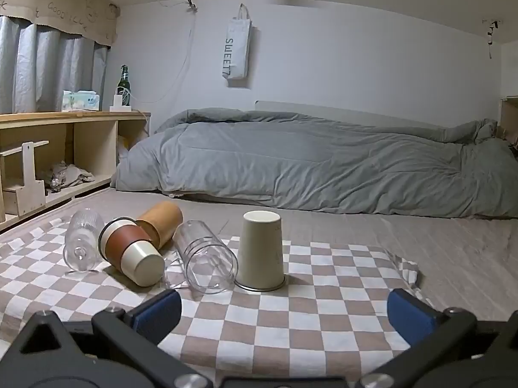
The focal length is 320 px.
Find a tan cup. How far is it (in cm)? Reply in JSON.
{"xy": [160, 222], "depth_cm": 53.7}
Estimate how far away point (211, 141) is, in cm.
124.9
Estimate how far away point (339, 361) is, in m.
0.319
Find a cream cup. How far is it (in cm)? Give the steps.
Location: (261, 252)
Opposite edges: (238, 250), (283, 250)
Apparent span = 283 - 238 = 45 px
True span ~ 6.6 cm
Distance from the camera = focal length * true span / apparent span = 320 * 6.6 / 45 = 46.9 cm
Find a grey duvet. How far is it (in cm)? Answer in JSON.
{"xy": [323, 168], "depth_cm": 123.6}
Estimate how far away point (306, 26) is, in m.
1.400
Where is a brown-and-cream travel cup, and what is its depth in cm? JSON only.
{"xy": [130, 254], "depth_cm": 41.1}
